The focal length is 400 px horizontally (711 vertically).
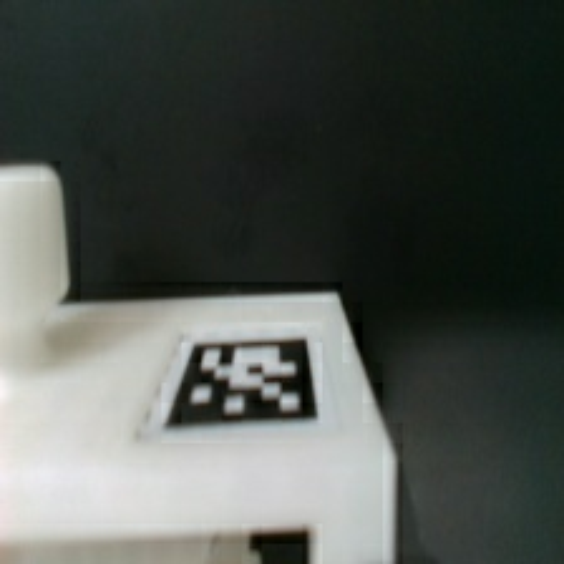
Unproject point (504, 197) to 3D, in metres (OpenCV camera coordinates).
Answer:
(0.047, -0.010, 0.085)

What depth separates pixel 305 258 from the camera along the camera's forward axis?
8.8 centimetres

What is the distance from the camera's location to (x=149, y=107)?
3.29 inches

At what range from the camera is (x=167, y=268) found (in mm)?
89

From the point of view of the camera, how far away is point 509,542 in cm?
9.7

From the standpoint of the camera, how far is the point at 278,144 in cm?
8.4

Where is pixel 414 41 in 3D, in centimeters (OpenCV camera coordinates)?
(2.6, -2.7, 8.1)

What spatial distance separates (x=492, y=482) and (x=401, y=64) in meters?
0.06

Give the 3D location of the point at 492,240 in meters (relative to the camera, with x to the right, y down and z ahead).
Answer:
(0.045, -0.005, 0.087)

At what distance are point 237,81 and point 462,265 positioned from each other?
53 mm

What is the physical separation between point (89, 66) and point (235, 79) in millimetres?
30

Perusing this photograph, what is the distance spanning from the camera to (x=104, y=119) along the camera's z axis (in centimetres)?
8.4

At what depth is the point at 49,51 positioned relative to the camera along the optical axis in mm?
82

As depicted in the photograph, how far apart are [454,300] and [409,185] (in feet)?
0.06

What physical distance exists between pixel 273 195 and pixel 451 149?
0.04 metres

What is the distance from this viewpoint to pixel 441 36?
0.08m

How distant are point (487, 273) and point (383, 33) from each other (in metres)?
0.04

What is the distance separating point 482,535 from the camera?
0.10m
